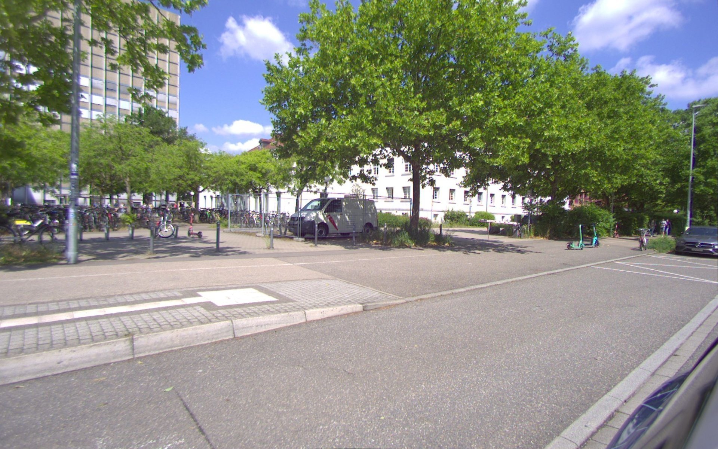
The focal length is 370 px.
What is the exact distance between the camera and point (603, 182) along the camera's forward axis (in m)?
20.2

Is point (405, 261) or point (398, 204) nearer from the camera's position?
point (405, 261)

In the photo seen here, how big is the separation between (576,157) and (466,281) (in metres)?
21.9

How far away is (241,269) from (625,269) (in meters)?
11.1

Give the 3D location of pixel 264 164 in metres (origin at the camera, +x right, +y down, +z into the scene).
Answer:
(-7.16, -4.35, 29.82)

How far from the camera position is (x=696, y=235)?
17752 mm

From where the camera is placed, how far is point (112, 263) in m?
7.68

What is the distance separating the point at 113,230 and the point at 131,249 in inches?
430

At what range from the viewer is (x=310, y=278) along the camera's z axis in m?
7.33

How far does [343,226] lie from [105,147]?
1266 centimetres

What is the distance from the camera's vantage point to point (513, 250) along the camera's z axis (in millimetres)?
14778

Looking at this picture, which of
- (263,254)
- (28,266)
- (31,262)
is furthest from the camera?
(263,254)

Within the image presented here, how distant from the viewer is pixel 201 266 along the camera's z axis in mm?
7827

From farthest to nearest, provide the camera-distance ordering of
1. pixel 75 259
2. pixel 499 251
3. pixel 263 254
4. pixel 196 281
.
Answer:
pixel 499 251 → pixel 263 254 → pixel 75 259 → pixel 196 281

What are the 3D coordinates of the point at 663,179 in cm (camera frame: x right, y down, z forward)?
(2424, -306, 2907)

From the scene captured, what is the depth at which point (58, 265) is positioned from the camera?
7.28 m

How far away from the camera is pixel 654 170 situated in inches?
1128

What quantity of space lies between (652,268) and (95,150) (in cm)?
2706

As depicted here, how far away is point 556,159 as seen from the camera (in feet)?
83.7

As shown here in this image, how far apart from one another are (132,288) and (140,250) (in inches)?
214

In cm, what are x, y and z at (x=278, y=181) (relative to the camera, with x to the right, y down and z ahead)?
(-612, -305, 3017)

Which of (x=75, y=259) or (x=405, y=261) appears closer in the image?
(x=75, y=259)

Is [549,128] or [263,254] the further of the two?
[549,128]
